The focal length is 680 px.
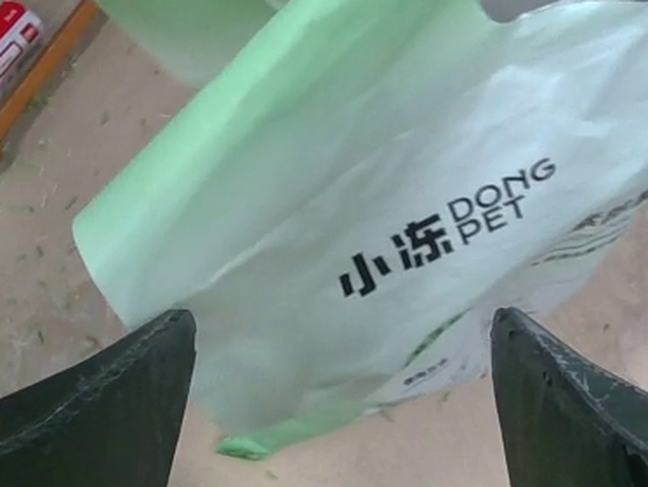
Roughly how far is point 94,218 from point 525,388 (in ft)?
0.329

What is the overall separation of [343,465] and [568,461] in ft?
0.987

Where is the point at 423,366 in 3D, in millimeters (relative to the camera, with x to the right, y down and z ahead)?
(34, 41, 228)

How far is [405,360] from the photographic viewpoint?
201 mm

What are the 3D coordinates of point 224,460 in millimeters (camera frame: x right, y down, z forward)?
(-53, 117, 376)

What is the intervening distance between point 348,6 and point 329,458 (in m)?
0.292

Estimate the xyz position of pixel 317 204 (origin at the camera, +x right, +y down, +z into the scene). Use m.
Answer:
(-0.001, -0.010, 0.168)

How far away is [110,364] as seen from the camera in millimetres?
112

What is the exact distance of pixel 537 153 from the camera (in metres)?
0.178

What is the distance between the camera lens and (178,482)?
37.1 centimetres

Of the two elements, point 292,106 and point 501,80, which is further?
point 501,80

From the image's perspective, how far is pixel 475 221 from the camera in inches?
7.12

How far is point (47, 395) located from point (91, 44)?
40.1 centimetres

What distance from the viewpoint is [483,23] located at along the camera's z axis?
0.157 meters

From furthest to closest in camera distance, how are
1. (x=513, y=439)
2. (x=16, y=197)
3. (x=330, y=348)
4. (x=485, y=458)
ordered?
(x=16, y=197)
(x=485, y=458)
(x=330, y=348)
(x=513, y=439)

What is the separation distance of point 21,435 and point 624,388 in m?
0.081

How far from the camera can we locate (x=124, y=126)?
434mm

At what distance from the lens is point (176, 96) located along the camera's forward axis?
1.455 feet

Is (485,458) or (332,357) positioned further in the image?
(485,458)

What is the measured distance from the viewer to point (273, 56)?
0.143 meters

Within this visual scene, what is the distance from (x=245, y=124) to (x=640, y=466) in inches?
4.13

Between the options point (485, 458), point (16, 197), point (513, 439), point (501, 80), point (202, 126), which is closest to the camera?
point (513, 439)

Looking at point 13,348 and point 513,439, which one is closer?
point 513,439
